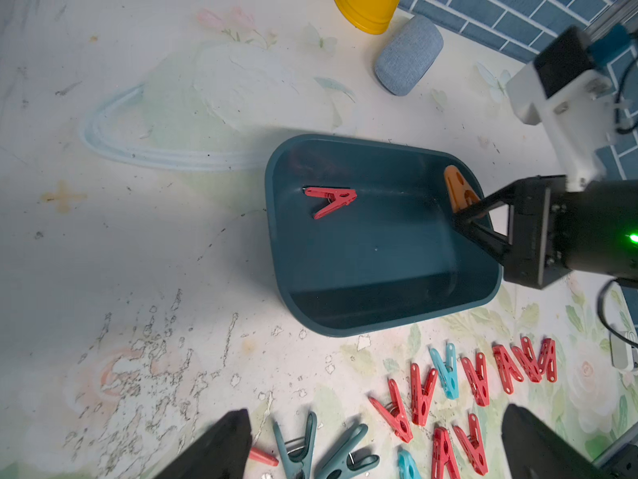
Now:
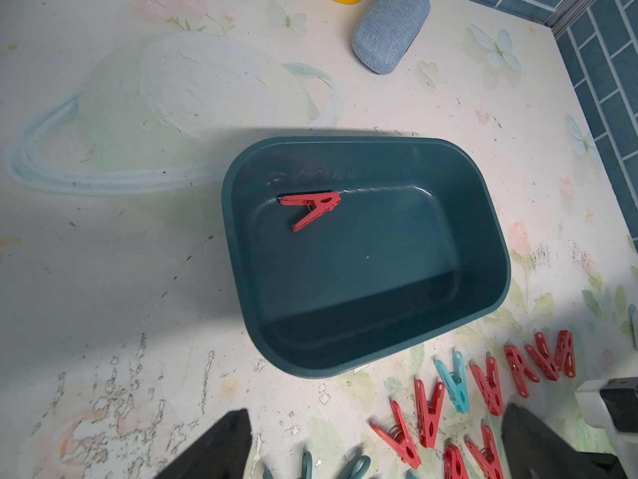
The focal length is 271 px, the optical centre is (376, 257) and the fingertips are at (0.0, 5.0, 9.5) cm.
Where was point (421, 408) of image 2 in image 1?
[416, 389]
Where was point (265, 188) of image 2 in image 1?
[294, 178]
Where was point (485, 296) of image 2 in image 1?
[477, 293]
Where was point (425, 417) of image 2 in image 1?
[418, 397]
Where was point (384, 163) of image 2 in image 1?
[396, 169]
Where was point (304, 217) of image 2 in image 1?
[324, 207]
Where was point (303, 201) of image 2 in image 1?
[324, 194]
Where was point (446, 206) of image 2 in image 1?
[448, 214]
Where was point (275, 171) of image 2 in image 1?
[303, 165]
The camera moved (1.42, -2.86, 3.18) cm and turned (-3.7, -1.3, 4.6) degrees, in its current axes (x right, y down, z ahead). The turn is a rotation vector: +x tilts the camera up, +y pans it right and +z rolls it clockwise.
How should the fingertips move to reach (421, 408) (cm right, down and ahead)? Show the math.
Same point in image 1: (416, 389)
Lens distortion: small
With the camera's turn undone = (416, 389) rotated by (3.7, 1.3, -4.6) degrees = (431, 365)
Shift in y = 365 - 408 = -43 px
Pixels from centre = 365 - 257 = 108 px
Depth = (focal length × move down - pixels from centre × move ahead) / shift = (271 × (-2.86) - 108 × 3.18) / (-43) = (-775.06 - 343.44) / (-43) = -1118.5 / (-43) = 26.0 cm
Right of the camera ≈ 4.4 cm
Down from the camera ≈ 13.5 cm
Offset = (right, down, depth) - fingertips = (4.4, 13.5, 26.0) - (0.0, 5.0, 9.5) = (4.4, 8.5, 16.5) cm
Between the fingers? no
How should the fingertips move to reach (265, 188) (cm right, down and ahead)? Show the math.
Same point in image 1: (294, 178)
Lens distortion: small
With the camera's turn undone = (294, 178) rotated by (3.7, 1.3, -4.6) degrees = (292, 166)
Shift in x = 292 - 265 = 27 px
Pixels from centre = 292 - 376 = -84 px
Depth = (focal length × move right - pixels from centre × move ahead) / shift = (271 × 1.42 - (-84) × 3.18) / 27 = (384.82 - (-267.12)) / 27 = 651.94 / 27 = 24.1 cm
Right of the camera ≈ -9.8 cm
Down from the camera ≈ -5.7 cm
Offset = (right, down, depth) - fingertips = (-9.8, -5.7, 24.1) - (0.0, 5.0, 9.5) = (-9.8, -10.7, 14.6) cm
Between the fingers? no
